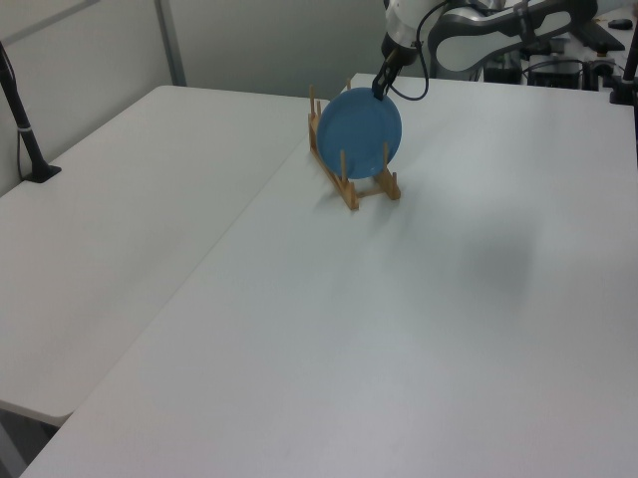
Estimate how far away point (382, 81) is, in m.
1.19
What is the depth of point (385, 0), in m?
1.14
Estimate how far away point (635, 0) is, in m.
0.89
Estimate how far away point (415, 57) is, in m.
1.16
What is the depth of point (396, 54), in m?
1.15
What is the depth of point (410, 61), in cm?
116.2
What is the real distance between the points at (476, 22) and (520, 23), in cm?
7.0
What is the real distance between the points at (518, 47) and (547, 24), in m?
0.06
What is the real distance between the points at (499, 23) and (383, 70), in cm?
29.6
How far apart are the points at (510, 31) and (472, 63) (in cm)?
7.9
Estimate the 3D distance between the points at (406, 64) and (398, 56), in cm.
2.7
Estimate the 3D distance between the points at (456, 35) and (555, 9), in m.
0.15
